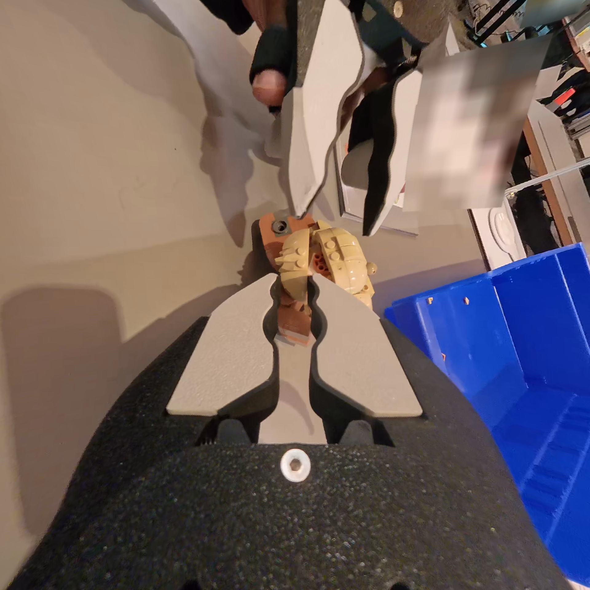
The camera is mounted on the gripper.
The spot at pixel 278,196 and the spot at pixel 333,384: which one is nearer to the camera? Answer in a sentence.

In this photo, of the spot at pixel 278,196 and the spot at pixel 333,384, the one closer to the camera is the spot at pixel 333,384.

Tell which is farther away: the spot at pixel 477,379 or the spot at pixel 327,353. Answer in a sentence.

In terms of distance to the camera, between the spot at pixel 477,379 and the spot at pixel 327,353 the larger belongs to the spot at pixel 477,379.

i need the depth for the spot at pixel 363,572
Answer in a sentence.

In this image, the depth of the spot at pixel 363,572 is roughly 38 mm.

